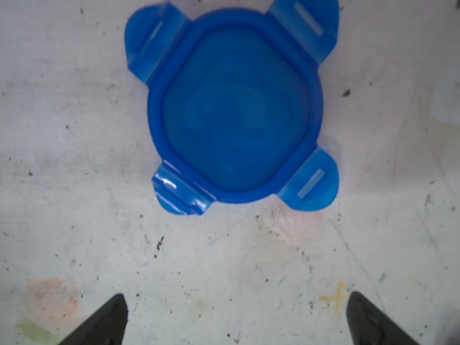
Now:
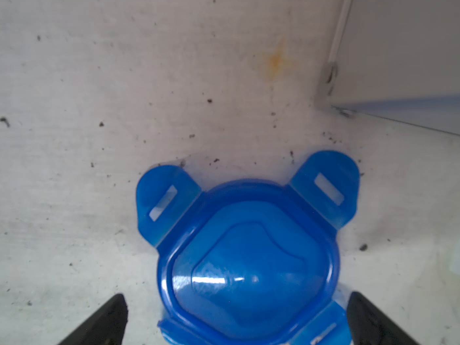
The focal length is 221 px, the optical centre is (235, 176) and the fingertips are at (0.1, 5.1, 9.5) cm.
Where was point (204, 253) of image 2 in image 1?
[192, 88]
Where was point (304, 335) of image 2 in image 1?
[293, 185]
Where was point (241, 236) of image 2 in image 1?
[226, 68]
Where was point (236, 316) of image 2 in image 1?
[226, 160]
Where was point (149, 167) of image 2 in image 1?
[135, 10]
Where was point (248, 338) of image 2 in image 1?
[239, 189]
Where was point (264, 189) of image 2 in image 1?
[247, 15]
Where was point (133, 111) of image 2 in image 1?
out of view
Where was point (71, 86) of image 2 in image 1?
out of view
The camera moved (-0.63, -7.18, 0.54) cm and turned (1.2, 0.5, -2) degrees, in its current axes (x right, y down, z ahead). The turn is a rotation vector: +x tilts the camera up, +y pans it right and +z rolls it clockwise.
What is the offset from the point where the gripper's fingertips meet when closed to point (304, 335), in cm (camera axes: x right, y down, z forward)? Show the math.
Match in image 1: (293, 185)
Lens distortion: small
With the camera's turn undone = (293, 185) rotated by (-1.2, -0.5, 2) degrees = (291, 192)
Parallax in y = 192 − 335 = -143 px
Pixels from centre = 192 − 176 = 16 px
Depth = (focal length × move down − pixels from centre × move ahead) / parallax = (221 × (-7.18) − 16 × 0.54) / (-143) = (-1586.78 − 8.64) / (-143) = -1595.42 / (-143) = 11.2 cm
Right of the camera ≈ 3.5 cm
Down from the camera ≈ 7.5 cm
Offset = (right, down, depth) − fingertips = (3.5, 7.5, 11.2) − (0.1, 5.1, 9.5) = (3.4, 2.4, 1.7) cm
Would the fingertips close on that exact spot? no
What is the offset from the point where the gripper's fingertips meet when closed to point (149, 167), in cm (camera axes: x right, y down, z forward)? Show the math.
Match in image 1: (135, 10)
Lens distortion: small
With the camera's turn undone = (135, 10) rotated by (-1.2, -0.5, 2) degrees = (140, 13)
Parallax in y = 13 − 167 = -154 px
Pixels from centre = 13 − 176 = -163 px
Depth = (focal length × move down − pixels from centre × move ahead) / parallax = (221 × (-7.18) − (-163) × 0.54) / (-154) = (-1586.78 − (-88.02)) / (-154) = -1498.76 / (-154) = 9.7 cm
Right of the camera = (x − centre x) × depth / focal length = (149 − 235) × 9.7 / 221 = -3.8 cm
Down from the camera = (y − centre y) × depth / focal length = (167 − 176) × 9.7 / 221 = -0.4 cm
Offset = (right, down, depth) − fingertips = (-3.8, -0.4, 9.7) − (0.1, 5.1, 9.5) = (-3.9, -5.5, 0.2) cm
Would the fingertips close on that exact spot? no
